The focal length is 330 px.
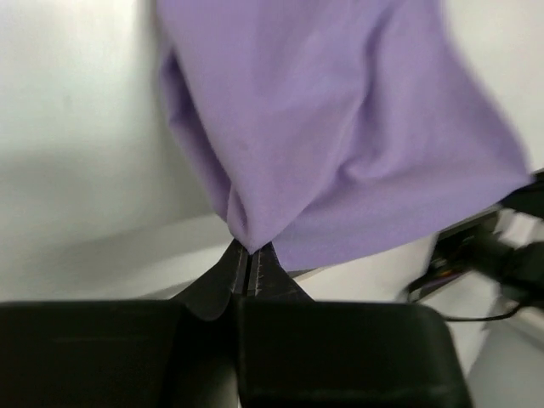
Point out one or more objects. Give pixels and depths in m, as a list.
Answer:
- cloth [340,127]: 0.202 m

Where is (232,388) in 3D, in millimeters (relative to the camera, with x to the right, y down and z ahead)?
(-7, 39, 71)

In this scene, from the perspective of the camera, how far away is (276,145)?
0.603 feet

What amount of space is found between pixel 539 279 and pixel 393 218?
317 millimetres

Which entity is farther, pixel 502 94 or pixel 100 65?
pixel 502 94

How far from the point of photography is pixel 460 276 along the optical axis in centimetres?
50.5

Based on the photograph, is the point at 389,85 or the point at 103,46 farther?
the point at 389,85

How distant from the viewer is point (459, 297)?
0.574m

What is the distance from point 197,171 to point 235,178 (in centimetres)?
3.4

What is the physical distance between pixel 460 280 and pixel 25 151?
59.7 centimetres

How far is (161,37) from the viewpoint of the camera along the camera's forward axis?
0.572 ft

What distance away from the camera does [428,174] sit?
0.221 meters

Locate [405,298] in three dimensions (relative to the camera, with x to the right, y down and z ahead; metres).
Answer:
(0.190, 0.124, 0.450)

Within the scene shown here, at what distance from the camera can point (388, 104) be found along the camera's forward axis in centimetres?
22.8

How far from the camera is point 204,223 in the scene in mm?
235

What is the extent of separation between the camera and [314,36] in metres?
0.202

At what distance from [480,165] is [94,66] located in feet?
0.806

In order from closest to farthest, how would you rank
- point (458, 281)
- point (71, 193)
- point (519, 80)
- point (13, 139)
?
point (13, 139)
point (71, 193)
point (519, 80)
point (458, 281)
